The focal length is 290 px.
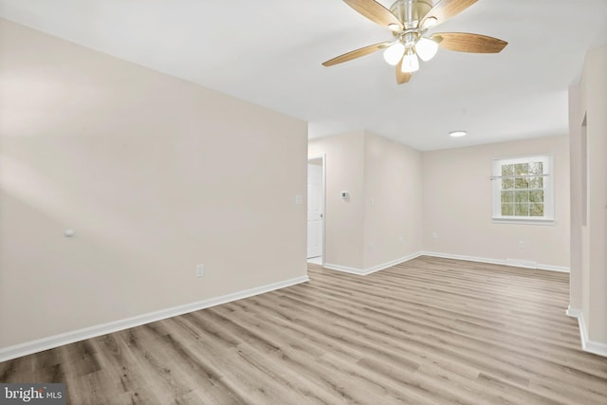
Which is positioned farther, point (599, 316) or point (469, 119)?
point (469, 119)

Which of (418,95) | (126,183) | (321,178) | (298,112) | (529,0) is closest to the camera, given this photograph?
(529,0)

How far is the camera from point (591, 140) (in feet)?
7.52

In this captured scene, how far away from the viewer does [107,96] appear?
2465mm

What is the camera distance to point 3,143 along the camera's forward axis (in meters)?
2.00

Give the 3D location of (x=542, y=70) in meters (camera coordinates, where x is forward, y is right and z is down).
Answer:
(2.65, 2.22, -1.22)

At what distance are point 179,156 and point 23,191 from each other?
1.20 m

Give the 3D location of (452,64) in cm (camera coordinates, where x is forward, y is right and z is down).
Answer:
(254, 133, -122)

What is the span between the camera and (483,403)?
1.59 meters

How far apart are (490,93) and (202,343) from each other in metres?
3.81

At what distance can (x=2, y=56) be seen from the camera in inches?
79.1

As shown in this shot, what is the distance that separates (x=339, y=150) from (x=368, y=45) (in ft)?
8.97

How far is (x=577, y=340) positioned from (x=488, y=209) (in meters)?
3.69

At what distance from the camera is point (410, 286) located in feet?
12.9

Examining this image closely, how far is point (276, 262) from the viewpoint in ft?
12.6

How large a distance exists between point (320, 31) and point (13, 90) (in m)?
2.24

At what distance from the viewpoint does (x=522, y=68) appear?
2.62m

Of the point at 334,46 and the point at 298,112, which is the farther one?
the point at 298,112

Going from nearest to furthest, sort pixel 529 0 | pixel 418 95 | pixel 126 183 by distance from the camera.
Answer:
pixel 529 0
pixel 126 183
pixel 418 95

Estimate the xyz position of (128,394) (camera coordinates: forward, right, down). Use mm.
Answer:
(1671, -1021, 1117)

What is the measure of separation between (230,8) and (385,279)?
12.7 feet

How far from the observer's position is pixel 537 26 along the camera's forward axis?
2.00 m

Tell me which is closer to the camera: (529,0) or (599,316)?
(529,0)
